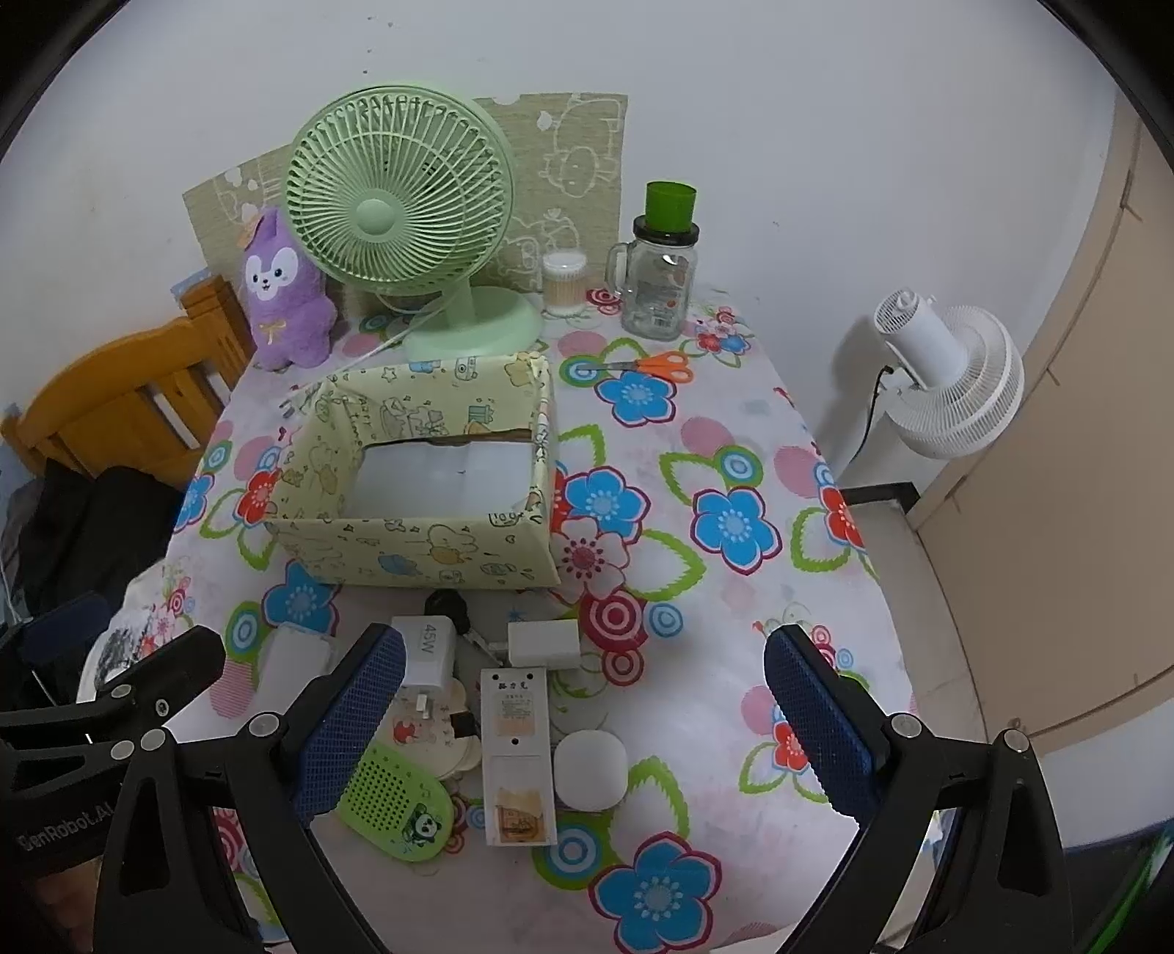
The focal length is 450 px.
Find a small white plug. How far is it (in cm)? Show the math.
Pixel: (544, 643)
Endpoints: (507, 647), (579, 644)
Apparent span = √((579 − 507)² + (647 − 644)²) = 72 px
True span ≈ 4.6 cm
Distance = focal length × true span ÷ apparent span = 450 × 4.6 ÷ 72 = 28.8 cm
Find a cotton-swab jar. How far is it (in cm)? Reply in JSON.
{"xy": [563, 283], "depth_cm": 50.5}
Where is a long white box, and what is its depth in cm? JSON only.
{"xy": [518, 756], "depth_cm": 24.8}
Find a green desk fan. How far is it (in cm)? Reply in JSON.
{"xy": [400, 213], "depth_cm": 28.3}
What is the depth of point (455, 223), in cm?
30.2
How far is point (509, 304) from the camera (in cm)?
52.1
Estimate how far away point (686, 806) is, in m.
0.244
